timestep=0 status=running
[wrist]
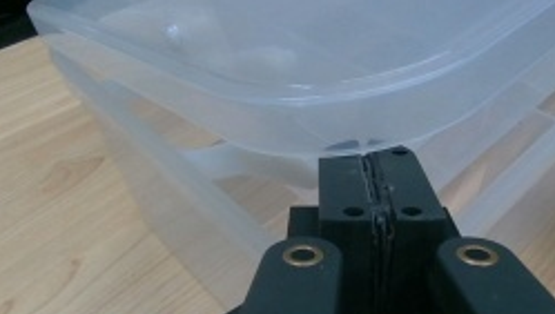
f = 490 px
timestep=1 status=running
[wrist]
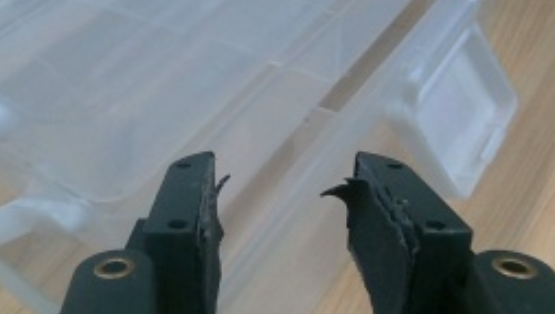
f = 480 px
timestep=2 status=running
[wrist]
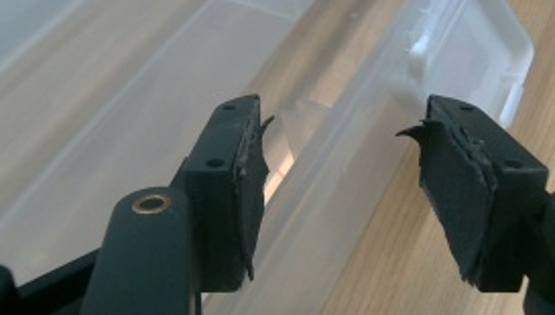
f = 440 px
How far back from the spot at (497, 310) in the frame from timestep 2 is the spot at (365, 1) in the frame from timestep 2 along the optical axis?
Seen from the camera, the spot at (365, 1) in the frame from timestep 2 lies further off than the spot at (497, 310) in the frame from timestep 2 by about 0.116m.
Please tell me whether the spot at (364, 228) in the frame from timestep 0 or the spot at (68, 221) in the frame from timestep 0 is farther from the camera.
Of the spot at (364, 228) in the frame from timestep 0 and the spot at (68, 221) in the frame from timestep 0, the more distant from the viewpoint is the spot at (68, 221) in the frame from timestep 0.
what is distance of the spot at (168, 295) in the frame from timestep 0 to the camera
The spot at (168, 295) in the frame from timestep 0 is at a depth of 0.231m.
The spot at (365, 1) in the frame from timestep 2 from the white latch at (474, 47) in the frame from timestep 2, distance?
distance from the spot at (365, 1) in the frame from timestep 2 to the white latch at (474, 47) in the frame from timestep 2 is roughly 0.147m
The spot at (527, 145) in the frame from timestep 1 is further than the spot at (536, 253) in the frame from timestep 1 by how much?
The depth gap between the spot at (536, 253) in the frame from timestep 1 and the farther spot at (527, 145) in the frame from timestep 1 is 0.050m.
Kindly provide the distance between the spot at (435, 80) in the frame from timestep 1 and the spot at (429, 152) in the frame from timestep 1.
The real-world distance between the spot at (435, 80) in the frame from timestep 1 and the spot at (429, 152) in the frame from timestep 1 is approximately 0.027m.
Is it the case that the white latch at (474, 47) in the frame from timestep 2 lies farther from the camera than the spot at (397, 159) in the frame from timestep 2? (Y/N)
N.
